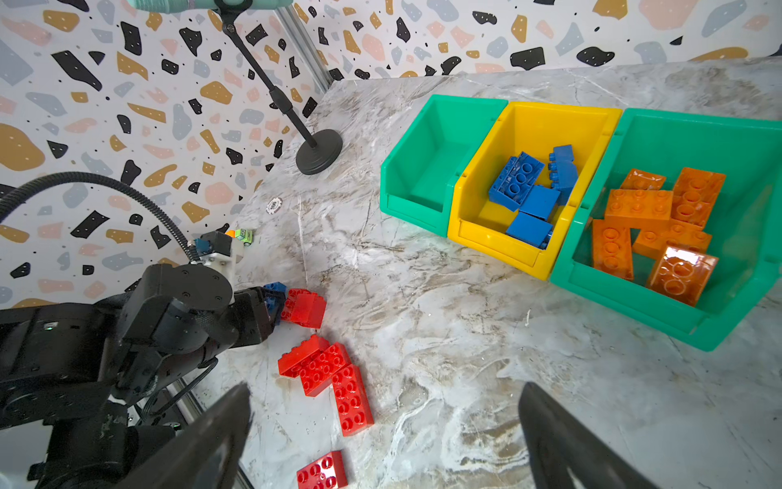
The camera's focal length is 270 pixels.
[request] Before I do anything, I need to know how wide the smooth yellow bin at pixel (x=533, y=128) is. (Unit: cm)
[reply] 12.1 cm
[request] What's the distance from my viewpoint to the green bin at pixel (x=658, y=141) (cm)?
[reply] 27.8 cm
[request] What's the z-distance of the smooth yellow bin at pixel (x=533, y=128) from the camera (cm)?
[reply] 34.9 cm
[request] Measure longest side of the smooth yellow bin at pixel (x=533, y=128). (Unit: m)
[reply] 0.182 m
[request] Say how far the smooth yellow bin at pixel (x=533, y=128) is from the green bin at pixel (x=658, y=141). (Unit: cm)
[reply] 12.1 cm
